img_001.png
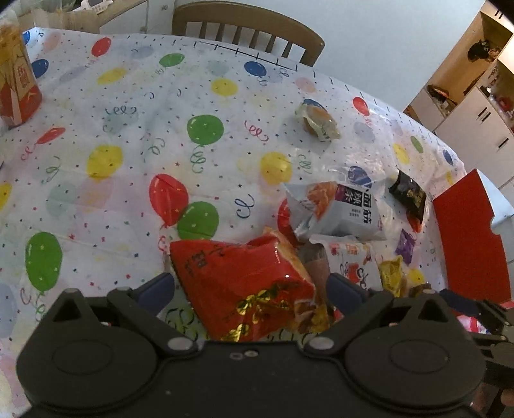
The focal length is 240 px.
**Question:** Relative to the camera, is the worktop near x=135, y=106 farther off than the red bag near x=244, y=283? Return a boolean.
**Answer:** true

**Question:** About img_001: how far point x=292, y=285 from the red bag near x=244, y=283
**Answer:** 28 mm

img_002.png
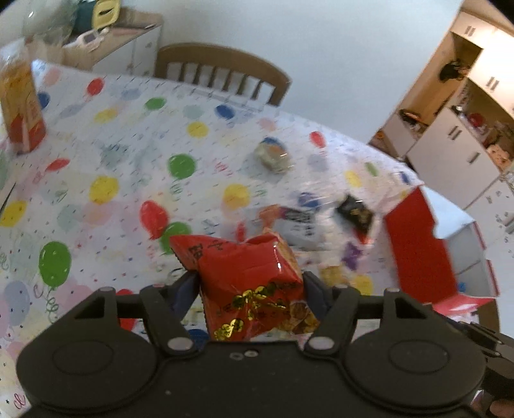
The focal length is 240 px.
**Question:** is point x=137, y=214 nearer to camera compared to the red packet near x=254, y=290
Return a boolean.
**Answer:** false

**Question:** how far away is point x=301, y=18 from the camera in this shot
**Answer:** 758 mm

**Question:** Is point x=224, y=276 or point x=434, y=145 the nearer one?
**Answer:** point x=224, y=276

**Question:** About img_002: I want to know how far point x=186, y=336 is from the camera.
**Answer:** 62 mm

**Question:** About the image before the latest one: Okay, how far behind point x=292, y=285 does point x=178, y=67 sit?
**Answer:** 172 mm

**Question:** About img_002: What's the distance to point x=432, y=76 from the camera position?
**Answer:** 1904 mm

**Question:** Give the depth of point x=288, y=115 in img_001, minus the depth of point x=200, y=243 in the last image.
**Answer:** 154 mm

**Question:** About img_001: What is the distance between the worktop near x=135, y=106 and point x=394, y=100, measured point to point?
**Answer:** 1323 mm

